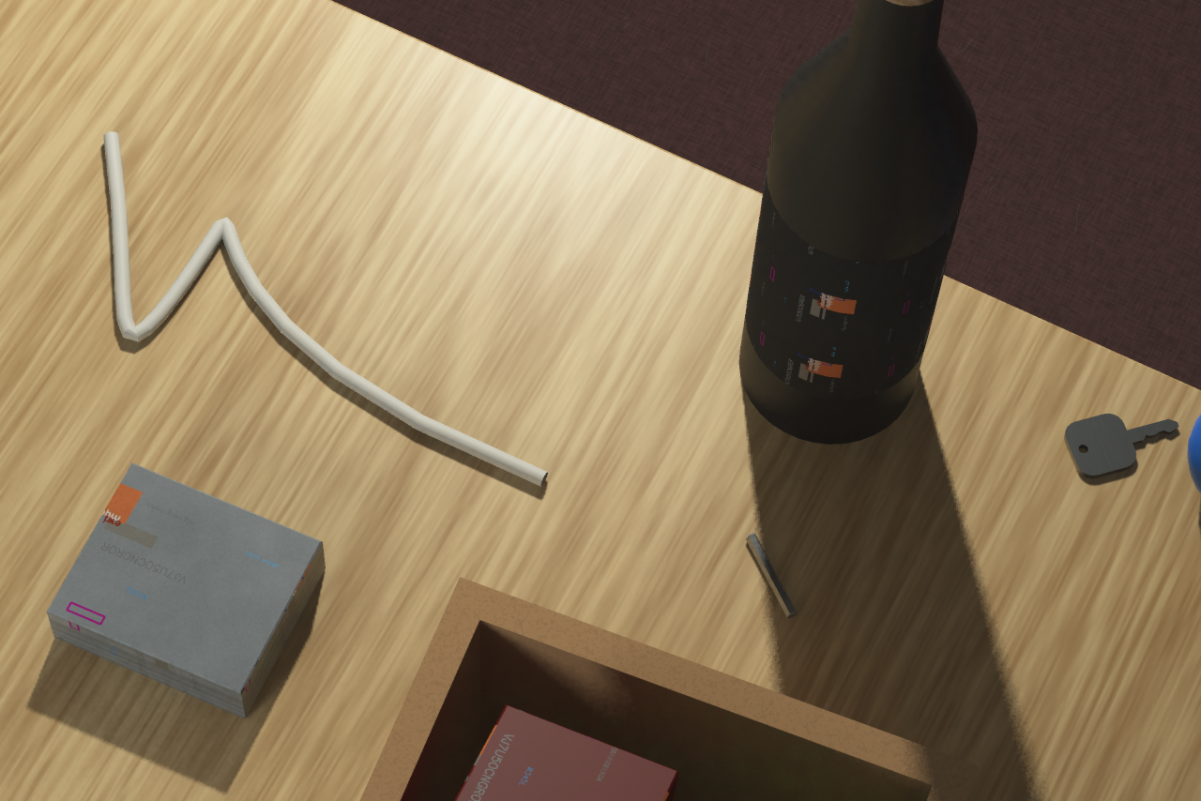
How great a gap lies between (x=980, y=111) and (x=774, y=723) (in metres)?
1.424

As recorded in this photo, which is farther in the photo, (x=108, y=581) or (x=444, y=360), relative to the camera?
(x=444, y=360)

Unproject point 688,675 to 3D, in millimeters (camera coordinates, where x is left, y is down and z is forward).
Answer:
(-32, 100, 1136)

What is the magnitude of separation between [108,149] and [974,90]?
49.15 inches

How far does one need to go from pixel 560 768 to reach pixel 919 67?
0.278 m

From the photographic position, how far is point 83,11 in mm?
1408

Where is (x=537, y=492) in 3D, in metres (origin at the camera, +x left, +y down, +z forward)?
(0.026, 0.038, 1.302)

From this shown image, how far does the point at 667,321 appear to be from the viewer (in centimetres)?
134.3

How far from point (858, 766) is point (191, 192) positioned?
16.62 inches

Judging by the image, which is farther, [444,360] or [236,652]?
[444,360]

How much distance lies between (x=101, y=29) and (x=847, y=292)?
15.53 inches

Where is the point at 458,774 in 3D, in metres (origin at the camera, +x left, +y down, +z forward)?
(0.055, 0.145, 1.221)

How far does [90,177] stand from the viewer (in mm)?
1367

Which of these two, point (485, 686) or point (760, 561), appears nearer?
point (485, 686)

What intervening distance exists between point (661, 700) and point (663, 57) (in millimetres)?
1411

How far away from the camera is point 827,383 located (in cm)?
127.1

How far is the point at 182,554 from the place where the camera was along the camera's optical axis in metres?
1.254

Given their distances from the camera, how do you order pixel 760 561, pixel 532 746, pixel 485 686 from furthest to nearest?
pixel 760 561
pixel 485 686
pixel 532 746

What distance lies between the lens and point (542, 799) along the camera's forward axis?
3.545 feet

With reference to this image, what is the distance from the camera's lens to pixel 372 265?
1351 mm

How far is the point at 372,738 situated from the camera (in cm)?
124.9

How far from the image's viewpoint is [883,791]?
114.0cm

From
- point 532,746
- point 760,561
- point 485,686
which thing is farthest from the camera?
point 760,561
